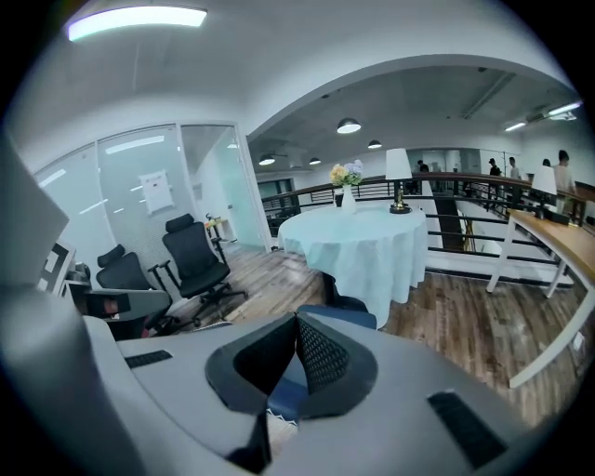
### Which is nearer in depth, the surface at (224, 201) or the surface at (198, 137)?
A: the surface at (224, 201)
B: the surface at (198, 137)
B

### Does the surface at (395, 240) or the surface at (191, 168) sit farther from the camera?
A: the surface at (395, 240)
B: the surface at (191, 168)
B

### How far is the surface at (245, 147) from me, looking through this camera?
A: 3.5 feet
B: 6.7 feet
B

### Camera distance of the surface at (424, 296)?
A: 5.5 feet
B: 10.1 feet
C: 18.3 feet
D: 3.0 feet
D

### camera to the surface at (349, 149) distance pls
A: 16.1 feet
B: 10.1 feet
A

